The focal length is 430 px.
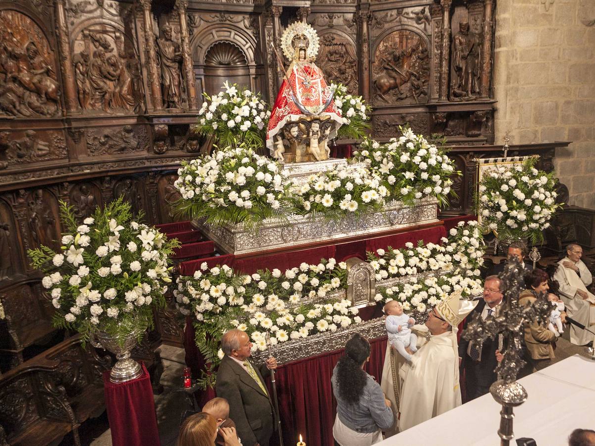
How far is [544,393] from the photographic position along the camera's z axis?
129 inches

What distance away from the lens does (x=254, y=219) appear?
200 inches

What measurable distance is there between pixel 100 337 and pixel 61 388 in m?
0.89

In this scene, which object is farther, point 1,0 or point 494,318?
point 1,0

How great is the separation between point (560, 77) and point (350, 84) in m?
4.37

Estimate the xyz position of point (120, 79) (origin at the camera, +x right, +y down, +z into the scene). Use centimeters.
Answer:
(-337, -273, 820)

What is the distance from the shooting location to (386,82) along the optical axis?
32.2ft

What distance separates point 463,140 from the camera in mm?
9279

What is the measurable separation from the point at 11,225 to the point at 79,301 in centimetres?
385

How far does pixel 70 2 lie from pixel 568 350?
969cm

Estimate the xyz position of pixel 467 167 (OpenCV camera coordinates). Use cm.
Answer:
(363, -119, 911)

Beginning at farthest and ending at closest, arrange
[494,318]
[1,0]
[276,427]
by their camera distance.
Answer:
[1,0], [276,427], [494,318]

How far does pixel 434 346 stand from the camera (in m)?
3.63

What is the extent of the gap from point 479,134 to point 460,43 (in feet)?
6.34

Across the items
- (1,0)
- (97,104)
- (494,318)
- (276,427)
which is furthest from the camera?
(97,104)

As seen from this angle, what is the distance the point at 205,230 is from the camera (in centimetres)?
642

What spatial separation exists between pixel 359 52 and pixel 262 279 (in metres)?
6.94

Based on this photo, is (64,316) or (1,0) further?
(1,0)

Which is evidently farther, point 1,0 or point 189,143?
point 189,143

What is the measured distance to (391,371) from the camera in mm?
4041

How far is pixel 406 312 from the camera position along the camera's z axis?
501 centimetres

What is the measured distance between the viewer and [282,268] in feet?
17.7

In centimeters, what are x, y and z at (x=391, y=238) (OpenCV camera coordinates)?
(132, 22, 600)
